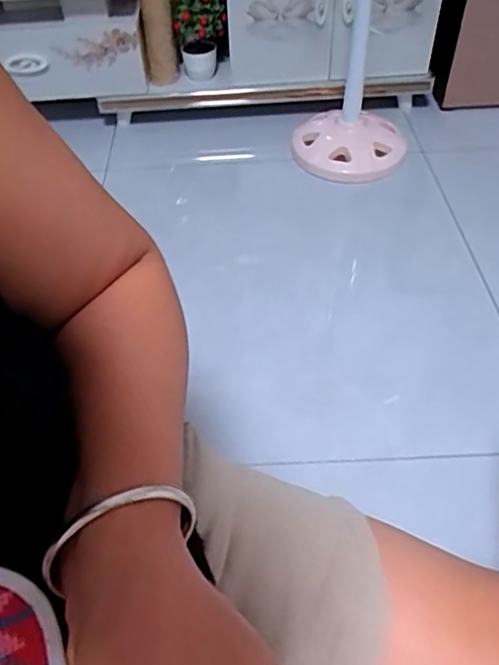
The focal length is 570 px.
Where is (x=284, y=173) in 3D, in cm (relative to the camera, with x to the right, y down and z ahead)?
(9.0, -41.7, 144.7)

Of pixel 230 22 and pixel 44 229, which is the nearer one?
pixel 44 229

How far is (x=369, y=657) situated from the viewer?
0.416 meters

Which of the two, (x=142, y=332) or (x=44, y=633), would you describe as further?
(x=142, y=332)

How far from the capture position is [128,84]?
4.463 ft

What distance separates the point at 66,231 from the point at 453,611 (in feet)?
1.211

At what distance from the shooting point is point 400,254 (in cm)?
137.8

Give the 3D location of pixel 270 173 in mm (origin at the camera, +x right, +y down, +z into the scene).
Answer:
(54, -420, 1464)

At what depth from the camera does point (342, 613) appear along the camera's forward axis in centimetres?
43.2

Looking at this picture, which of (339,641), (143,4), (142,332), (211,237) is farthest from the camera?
(211,237)

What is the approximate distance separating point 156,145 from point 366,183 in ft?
1.891

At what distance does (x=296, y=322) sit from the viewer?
61.76 inches

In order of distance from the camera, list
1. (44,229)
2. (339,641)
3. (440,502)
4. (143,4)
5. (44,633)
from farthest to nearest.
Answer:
(143,4) → (440,502) → (339,641) → (44,229) → (44,633)

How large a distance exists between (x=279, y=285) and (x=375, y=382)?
35.7cm

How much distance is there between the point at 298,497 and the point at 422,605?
0.112 m

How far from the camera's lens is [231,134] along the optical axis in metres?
1.470

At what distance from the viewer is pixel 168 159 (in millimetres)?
1505

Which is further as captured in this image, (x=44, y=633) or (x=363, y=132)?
(x=363, y=132)

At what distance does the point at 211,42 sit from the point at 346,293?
0.722m

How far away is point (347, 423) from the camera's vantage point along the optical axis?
1.545m

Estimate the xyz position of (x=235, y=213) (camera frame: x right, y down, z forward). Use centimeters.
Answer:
(-3.8, -33.1, 154.8)

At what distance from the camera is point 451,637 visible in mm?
430

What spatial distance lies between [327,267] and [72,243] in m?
1.235
